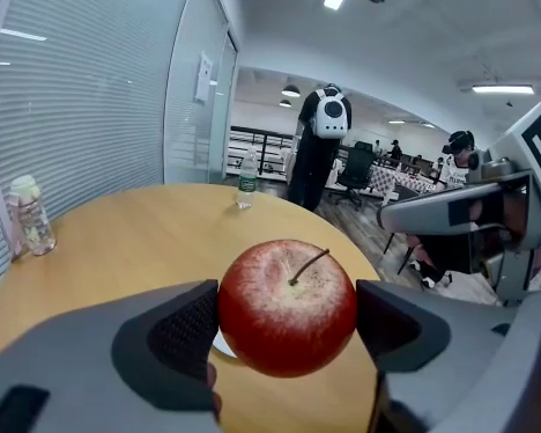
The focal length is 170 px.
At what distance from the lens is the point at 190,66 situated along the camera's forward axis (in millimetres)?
1110

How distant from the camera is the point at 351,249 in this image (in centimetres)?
50.0

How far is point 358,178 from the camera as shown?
2843mm

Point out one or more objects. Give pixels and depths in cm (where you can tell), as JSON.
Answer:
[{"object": "red apple", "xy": [288, 307], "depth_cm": 6.7}, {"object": "small capped jar", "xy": [29, 215]}, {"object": "clear water bottle", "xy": [246, 178]}]

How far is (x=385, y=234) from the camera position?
2151mm

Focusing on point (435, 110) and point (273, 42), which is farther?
point (435, 110)

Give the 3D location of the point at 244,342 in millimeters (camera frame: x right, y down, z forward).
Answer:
(-12, 54, 67)

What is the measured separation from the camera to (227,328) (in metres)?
0.074

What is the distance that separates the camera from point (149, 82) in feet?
2.507

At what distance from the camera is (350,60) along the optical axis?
2.301 metres

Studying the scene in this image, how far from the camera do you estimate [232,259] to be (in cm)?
41.0

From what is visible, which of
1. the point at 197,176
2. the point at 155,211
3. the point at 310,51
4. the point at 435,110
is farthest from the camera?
the point at 435,110

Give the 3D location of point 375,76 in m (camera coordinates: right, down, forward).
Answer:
(1.991, -2.696, 2.408)

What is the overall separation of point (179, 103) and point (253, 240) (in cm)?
137.4

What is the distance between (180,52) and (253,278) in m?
1.624

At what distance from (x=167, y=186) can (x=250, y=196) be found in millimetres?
397

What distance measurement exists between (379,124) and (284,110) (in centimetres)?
278.7

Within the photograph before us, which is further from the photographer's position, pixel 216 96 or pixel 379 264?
pixel 216 96
